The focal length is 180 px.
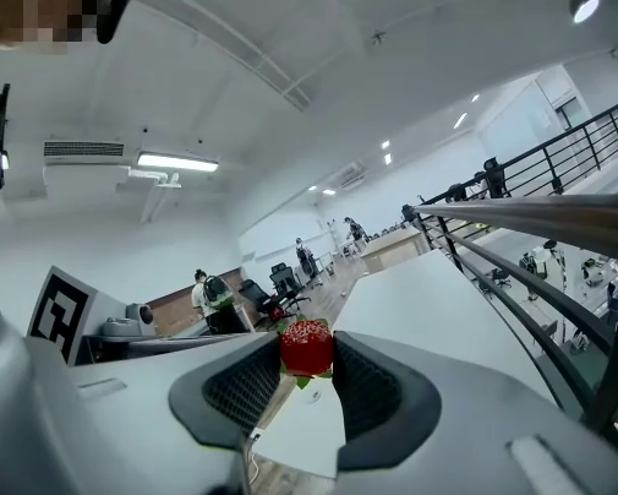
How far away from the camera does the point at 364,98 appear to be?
2345 mm

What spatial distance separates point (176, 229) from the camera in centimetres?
306.5

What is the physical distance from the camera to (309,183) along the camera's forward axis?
3.133 meters

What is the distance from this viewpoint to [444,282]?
0.665 m

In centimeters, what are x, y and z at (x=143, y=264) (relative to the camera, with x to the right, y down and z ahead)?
(-271.5, 29.3, 241.7)

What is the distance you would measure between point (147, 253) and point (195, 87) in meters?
2.614

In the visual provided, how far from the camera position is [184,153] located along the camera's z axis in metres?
2.400

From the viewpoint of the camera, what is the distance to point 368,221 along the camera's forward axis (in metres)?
6.324

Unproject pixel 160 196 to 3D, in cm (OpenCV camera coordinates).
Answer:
(-221.5, -74.3, 224.7)

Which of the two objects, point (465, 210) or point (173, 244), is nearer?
point (465, 210)

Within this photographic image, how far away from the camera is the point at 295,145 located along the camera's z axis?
9.880 feet

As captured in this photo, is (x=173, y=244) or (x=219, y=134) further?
(x=173, y=244)

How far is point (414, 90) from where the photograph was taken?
6.652ft

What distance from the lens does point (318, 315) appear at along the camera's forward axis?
3302 millimetres

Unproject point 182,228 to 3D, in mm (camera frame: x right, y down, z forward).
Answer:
(-2478, -358, 3184)

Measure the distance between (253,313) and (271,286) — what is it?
826mm

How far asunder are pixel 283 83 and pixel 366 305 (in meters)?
3.019

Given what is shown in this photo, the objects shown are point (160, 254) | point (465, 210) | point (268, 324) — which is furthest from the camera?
point (268, 324)

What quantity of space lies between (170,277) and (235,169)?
2.439 metres

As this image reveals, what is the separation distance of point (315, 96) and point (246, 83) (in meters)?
1.268

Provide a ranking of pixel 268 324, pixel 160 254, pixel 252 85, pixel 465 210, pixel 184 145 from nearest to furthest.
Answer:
1. pixel 465 210
2. pixel 252 85
3. pixel 184 145
4. pixel 160 254
5. pixel 268 324

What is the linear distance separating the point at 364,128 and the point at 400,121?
585 mm
